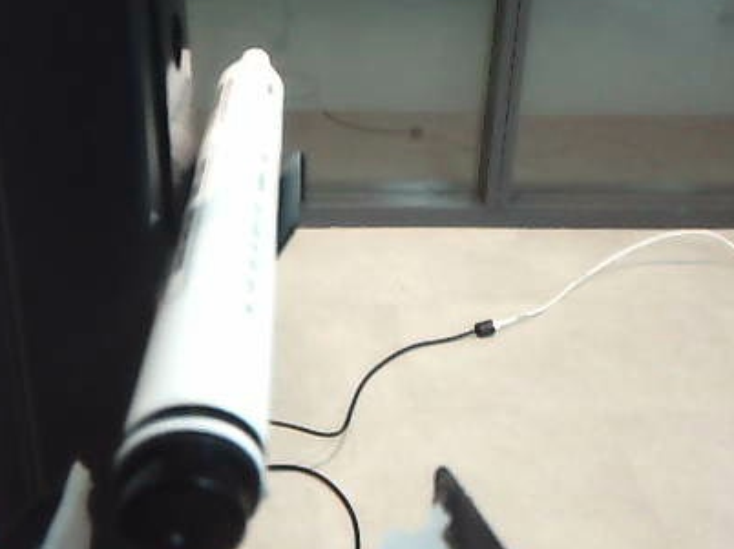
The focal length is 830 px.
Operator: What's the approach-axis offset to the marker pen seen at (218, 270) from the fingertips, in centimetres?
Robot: 2.1 cm from the fingertips.
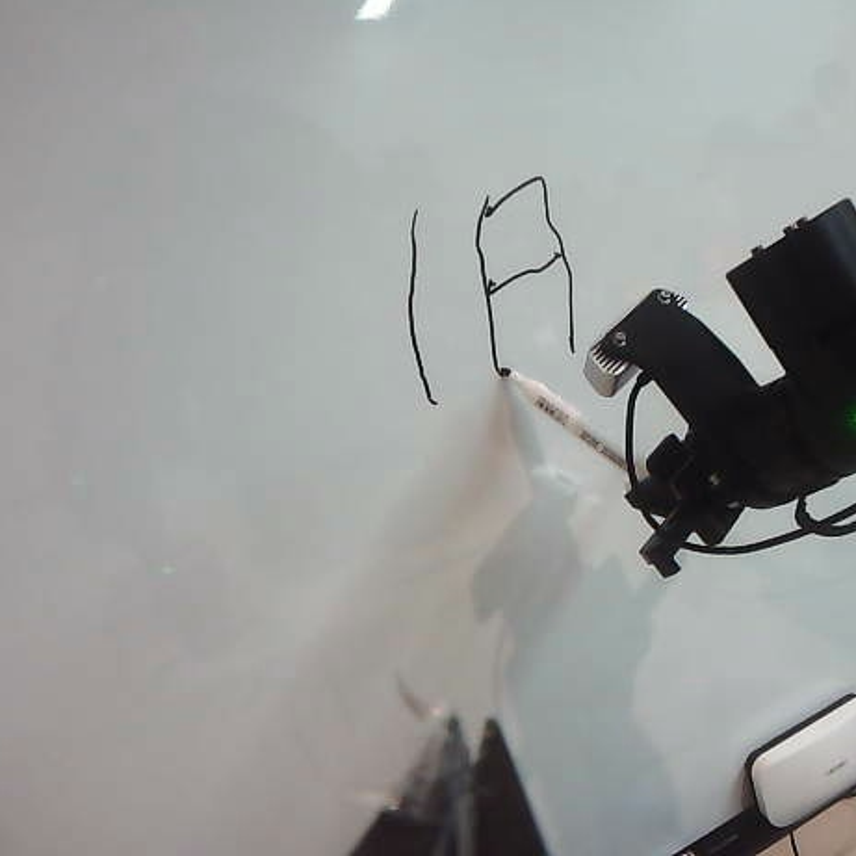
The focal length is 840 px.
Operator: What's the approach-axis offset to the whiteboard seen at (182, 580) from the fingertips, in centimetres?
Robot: 31.3 cm from the fingertips.
